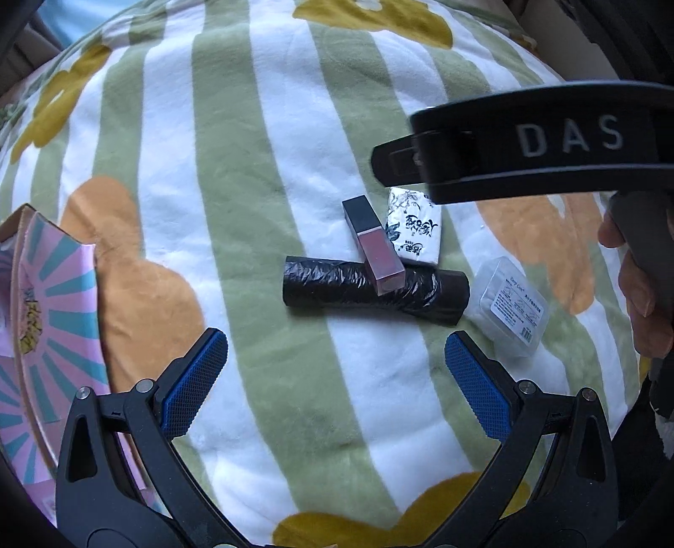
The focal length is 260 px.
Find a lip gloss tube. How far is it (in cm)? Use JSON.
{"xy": [384, 267], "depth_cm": 16.4}
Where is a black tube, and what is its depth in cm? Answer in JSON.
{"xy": [434, 295], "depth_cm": 18.5}
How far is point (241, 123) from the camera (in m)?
0.21
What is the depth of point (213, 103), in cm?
20.8
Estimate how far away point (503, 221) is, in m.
0.23
